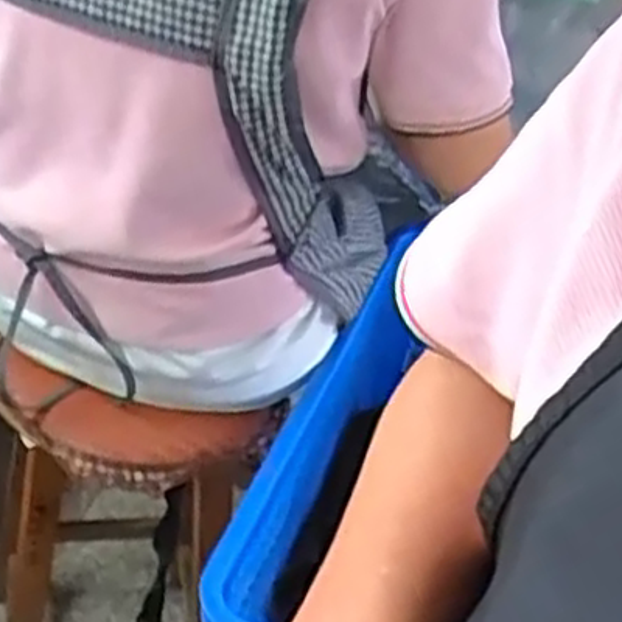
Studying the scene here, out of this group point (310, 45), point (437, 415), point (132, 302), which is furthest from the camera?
point (132, 302)

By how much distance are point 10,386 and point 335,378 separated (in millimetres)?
317

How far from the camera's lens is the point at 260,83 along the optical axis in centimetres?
67.3

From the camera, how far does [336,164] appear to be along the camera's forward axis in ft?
2.57

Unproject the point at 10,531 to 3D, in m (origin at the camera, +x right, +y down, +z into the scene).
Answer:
(-0.404, 0.295, 1.348)

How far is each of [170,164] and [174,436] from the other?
298 mm

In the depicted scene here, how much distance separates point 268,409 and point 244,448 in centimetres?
5.1

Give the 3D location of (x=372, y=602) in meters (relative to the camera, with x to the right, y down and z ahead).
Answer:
(0.018, 0.090, 0.322)

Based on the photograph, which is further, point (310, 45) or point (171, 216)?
point (171, 216)

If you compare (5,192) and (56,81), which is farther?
(5,192)

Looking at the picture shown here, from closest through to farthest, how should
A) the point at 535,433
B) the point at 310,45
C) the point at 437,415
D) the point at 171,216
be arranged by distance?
the point at 535,433 < the point at 437,415 < the point at 310,45 < the point at 171,216

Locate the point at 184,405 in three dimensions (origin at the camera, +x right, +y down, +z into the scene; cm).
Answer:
(-11.7, 8.6, 93.3)

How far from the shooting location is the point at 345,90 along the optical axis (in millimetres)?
730

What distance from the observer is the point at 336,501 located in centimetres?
118.7

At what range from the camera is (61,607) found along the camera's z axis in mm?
1489

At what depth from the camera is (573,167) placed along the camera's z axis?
1.023 feet

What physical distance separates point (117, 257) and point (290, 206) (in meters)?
0.14

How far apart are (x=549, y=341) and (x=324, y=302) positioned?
0.64 metres

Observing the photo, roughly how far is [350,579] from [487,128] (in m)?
0.51

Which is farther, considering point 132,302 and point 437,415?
point 132,302

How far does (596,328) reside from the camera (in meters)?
0.28

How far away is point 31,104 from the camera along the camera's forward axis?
0.75 metres

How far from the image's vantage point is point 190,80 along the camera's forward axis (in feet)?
2.23
